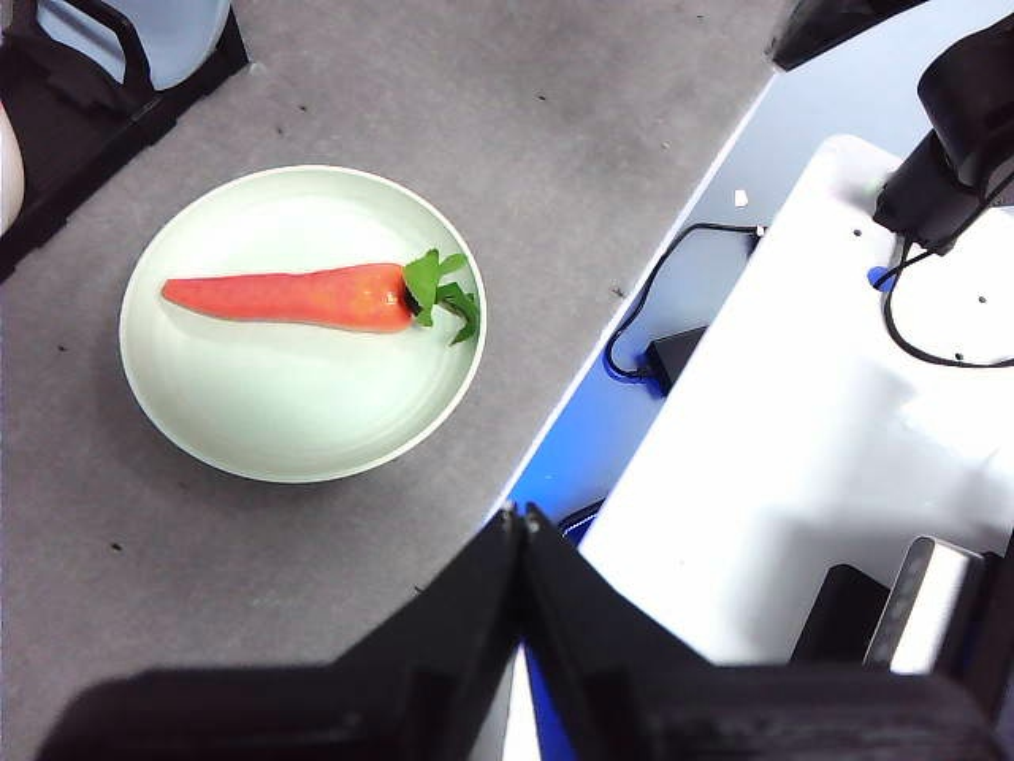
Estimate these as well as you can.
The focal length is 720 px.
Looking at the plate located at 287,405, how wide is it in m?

0.199

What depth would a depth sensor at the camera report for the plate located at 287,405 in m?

0.409

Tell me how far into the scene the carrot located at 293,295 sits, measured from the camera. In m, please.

0.403

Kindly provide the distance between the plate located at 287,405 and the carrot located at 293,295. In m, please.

0.062

